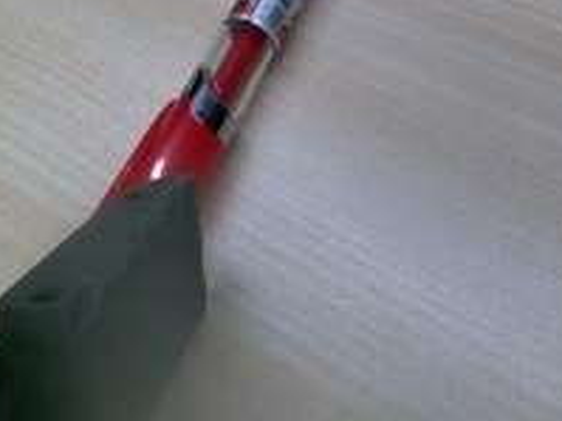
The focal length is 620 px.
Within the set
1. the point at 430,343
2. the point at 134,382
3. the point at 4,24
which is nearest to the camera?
the point at 134,382

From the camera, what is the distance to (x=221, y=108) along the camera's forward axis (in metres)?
0.115

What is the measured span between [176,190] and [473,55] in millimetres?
71

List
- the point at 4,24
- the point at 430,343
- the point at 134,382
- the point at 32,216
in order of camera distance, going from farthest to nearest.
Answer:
the point at 4,24 > the point at 32,216 > the point at 430,343 > the point at 134,382

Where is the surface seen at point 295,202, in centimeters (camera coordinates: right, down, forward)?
(0.3, -0.2, 11.3)

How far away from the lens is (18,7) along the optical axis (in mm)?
145

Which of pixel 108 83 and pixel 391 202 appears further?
pixel 108 83

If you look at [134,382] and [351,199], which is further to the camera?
[351,199]

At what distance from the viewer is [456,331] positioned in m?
0.099

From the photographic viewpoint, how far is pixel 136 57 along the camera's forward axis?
13.3 cm

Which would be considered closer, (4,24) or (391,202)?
(391,202)

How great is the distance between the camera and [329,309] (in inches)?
4.09

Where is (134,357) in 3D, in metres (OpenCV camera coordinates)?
(-0.016, 0.017, 0.075)

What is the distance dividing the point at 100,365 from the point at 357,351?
1.78 inches

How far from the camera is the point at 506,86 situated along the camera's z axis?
0.384 feet

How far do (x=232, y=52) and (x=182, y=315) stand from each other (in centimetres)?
5.2

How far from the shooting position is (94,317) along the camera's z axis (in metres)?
0.066

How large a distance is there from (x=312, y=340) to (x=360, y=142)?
38 mm

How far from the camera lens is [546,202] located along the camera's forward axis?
105mm

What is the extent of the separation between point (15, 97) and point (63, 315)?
0.277ft

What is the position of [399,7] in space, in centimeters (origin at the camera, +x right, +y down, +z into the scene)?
(2.6, -4.4, 13.0)

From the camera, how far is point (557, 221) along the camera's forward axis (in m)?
0.103

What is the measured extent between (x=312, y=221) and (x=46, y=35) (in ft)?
0.243
